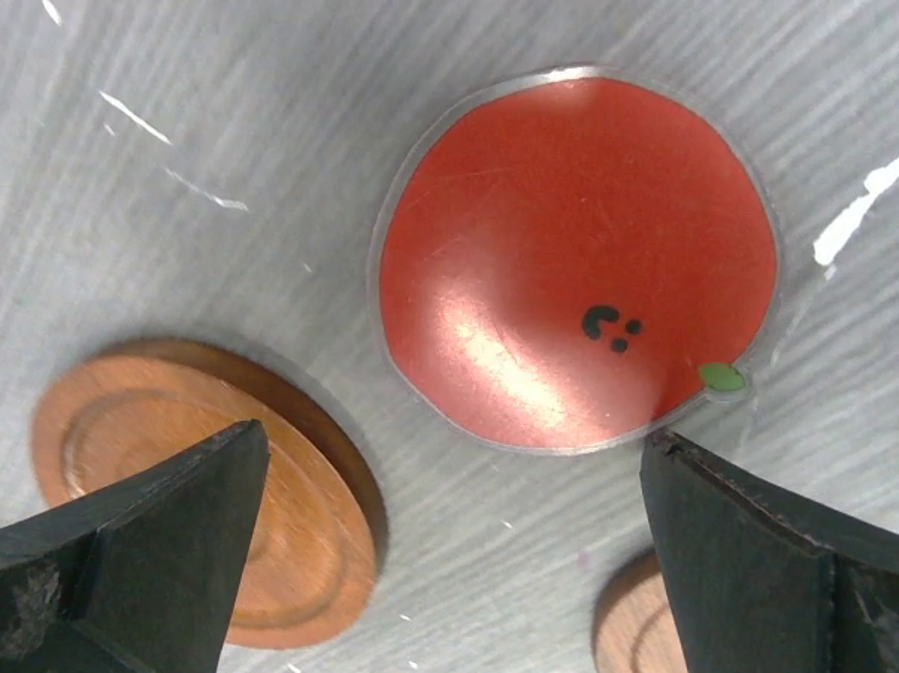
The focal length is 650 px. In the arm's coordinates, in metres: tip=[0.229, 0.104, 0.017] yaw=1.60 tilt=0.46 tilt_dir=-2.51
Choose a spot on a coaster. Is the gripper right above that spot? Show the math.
Coaster: at (157, 394)
Spot straight below the gripper: (459, 427)
Offset right in the picture ~ -0.079 m
Offset up in the picture ~ 0.000 m
Picture right, in the arm's axes = (cos(yaw), sin(yaw)) = (cos(1.60), sin(1.60)) = (-0.029, 1.000)
Picture up, in the arm's axes = (-sin(yaw), cos(yaw)) = (-1.000, -0.029)
Move = offset right * picture right + offset up * picture up = -0.079 * (-0.029, 1.000) + 0.000 * (-1.000, -0.029) = (0.002, -0.079) m
New position = tip + move = (0.229, 0.104) + (0.002, -0.079) = (0.231, 0.025) m
Length of the move = sqrt(0.002**2 + (-0.079)**2) = 0.079 m
Lined up (within 0.02 m)? 0.079 >= 0.02, so no
